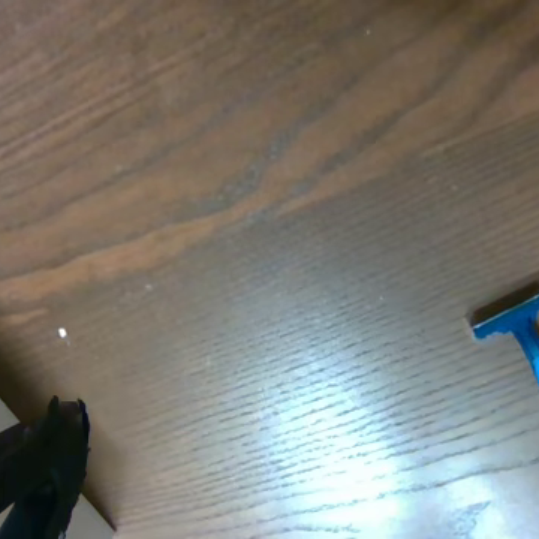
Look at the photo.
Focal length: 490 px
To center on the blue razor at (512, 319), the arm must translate right.
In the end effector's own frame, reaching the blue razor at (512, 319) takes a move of 88 mm to the right, 46 mm down and 126 mm forward.
